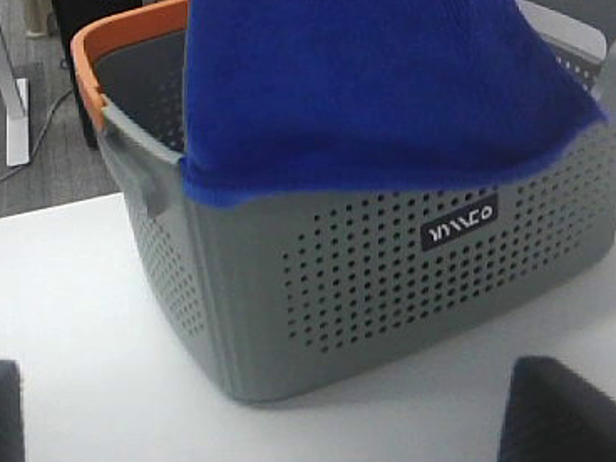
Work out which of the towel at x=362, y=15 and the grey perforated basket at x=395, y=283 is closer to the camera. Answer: The towel
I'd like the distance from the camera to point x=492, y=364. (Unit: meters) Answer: 0.558 m
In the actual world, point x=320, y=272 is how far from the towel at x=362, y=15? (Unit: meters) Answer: 0.166 m
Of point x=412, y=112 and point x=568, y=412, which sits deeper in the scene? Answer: Point x=412, y=112
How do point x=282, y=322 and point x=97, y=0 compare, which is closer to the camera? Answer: Point x=282, y=322
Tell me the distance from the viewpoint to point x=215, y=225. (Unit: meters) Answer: 0.452 m
